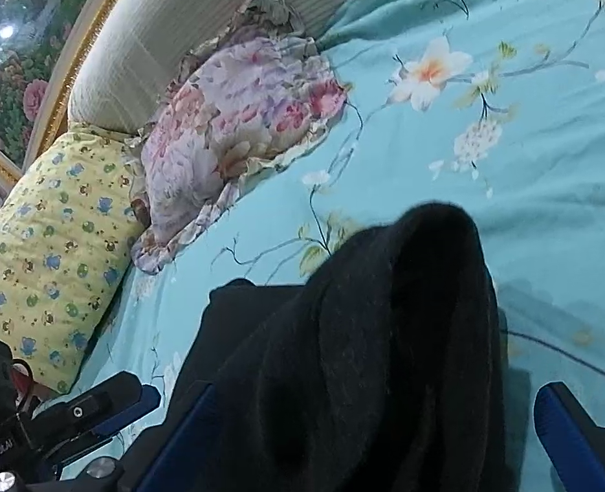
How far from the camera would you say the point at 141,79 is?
0.667m

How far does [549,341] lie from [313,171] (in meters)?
0.332

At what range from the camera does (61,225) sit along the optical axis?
0.685m

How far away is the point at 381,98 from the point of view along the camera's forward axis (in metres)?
0.424

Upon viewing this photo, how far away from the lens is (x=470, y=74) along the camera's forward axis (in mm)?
322

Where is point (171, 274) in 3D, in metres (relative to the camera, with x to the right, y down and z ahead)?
(-0.206, 0.041, 0.600)

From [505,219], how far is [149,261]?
0.626 metres

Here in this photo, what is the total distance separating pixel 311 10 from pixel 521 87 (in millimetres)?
390

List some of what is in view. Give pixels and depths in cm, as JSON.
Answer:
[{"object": "whole yellow pillow", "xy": [52, 248], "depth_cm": 66.5}]

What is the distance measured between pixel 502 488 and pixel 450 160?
0.748 feet

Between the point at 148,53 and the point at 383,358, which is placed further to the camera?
the point at 148,53

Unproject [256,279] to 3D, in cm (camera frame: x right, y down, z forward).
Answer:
(-4.6, 3.2, 39.5)

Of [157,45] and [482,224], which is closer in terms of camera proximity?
[482,224]

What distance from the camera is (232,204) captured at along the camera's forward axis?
0.556m

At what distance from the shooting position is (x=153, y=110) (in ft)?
2.362

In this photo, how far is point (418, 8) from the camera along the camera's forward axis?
0.425 meters

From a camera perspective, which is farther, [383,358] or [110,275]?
[110,275]

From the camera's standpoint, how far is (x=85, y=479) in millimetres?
70
